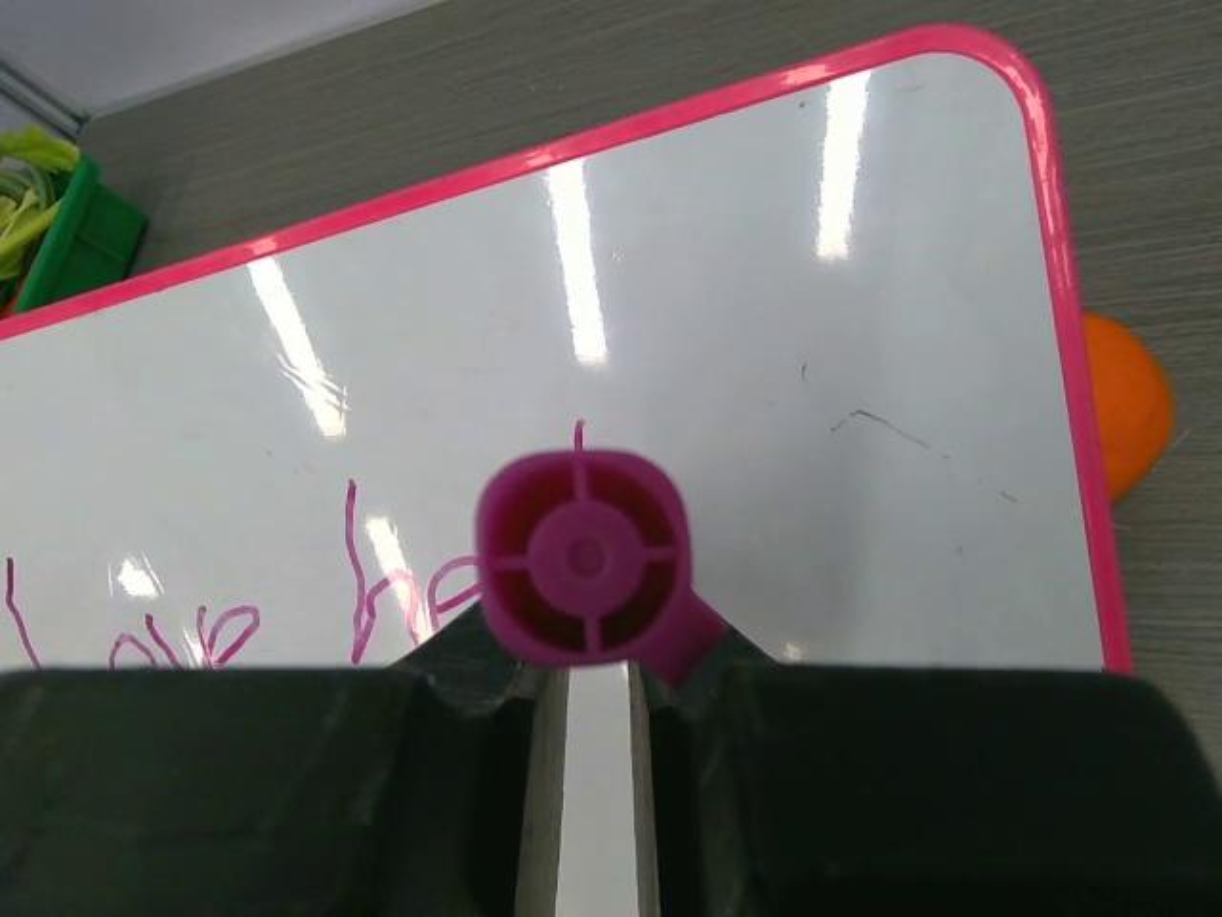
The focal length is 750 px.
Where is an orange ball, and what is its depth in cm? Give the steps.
Pixel: (1127, 425)
Endpoints: (1123, 326), (1145, 475)
Apparent size = sqrt((1145 - 1123)^2 + (475 - 326)^2) = 151 px
Real size ≈ 4.9 cm
Distance = focal length * real size / apparent size = 750 * 4.9 / 151 = 24.3 cm
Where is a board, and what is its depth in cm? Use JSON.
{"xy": [802, 344], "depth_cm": 18.1}
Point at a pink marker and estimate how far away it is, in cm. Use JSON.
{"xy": [583, 558], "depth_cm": 6.5}
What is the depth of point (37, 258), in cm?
52.1
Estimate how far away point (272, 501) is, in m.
0.222
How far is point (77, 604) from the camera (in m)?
0.247
